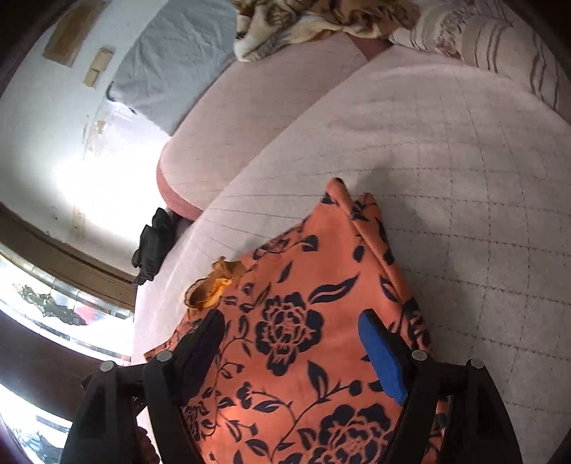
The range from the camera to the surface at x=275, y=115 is 422 mm.
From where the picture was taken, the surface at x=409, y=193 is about 168 mm away.
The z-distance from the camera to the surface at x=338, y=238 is 176 mm.
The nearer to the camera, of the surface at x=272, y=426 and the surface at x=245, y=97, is the surface at x=272, y=426.
